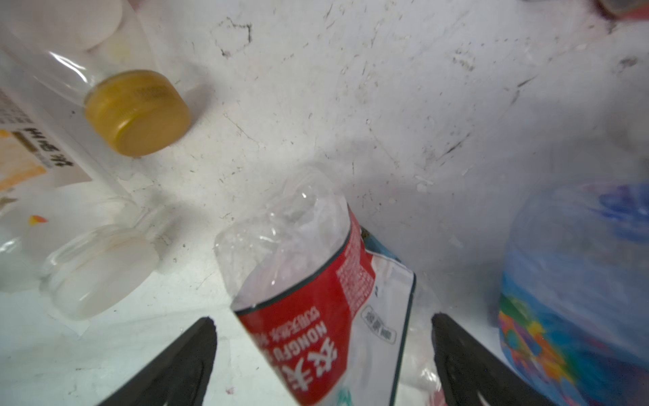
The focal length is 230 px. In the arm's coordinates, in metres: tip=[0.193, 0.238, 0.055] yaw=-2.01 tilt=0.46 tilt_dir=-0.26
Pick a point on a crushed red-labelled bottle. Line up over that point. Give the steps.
Crushed red-labelled bottle: pixel (308, 281)
Going straight down, the gripper lands at: (318, 326)
Offset right in the image ≈ -0.001 m
Offset up in the image ≈ 0.025 m
Image right, in the arm's axes = (cos(yaw), sin(yaw)) = (cos(-2.01), sin(-2.01)) = (-0.425, -0.905)
Image up, in the arm's axes = (-sin(yaw), cos(yaw)) = (0.905, -0.425)
Move = offset right * image right + offset up * image up = -0.001 * (-0.425, -0.905) + 0.025 * (0.905, -0.425) = (0.023, -0.010) m
Goal = tip + move = (0.193, 0.238) + (0.023, -0.010) = (0.216, 0.228) m
Length of the move = sqrt(0.023^2 + (-0.010)^2) = 0.025 m
Lined up already (within 0.02 m)? 0.025 >= 0.02, so no
